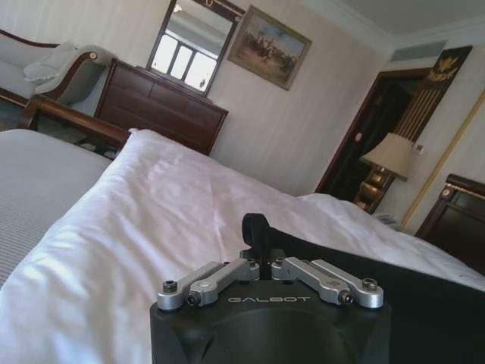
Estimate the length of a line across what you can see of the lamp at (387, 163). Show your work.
Real size ≈ 58.3 cm
Edge pixels: (359, 190), (412, 142)
Size in pixels = √((412 - 359)² + (190 - 142)²) = 72 px
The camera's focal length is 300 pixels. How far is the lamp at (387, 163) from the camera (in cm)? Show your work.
Depth = focal length × real size / size in pixels = 300 × 58.3 / 72 = 242.9 cm
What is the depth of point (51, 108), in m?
1.394
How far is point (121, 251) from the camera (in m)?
0.510
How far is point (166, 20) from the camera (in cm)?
302.5
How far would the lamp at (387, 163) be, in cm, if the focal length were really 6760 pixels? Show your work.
Depth = focal length × real size / size in pixels = 6760 × 58.3 / 72 = 5473.7 cm
